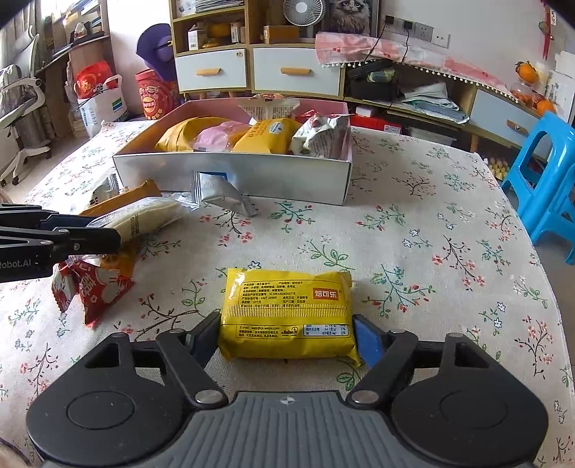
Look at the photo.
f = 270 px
closest between the surface at [380, 342] and the surface at [141, 119] ... The surface at [380, 342]
the surface at [408, 352] distance to camera ... 75 millimetres
measured depth of the surface at [201, 328] ... 113 millimetres
less depth (the surface at [145, 218] vs the surface at [151, 134]) ... The surface at [145, 218]
lens-to-surface at [504, 164] distance ... 952 millimetres
distance between the surface at [145, 218] and the surface at [151, 134] ... 179 millimetres
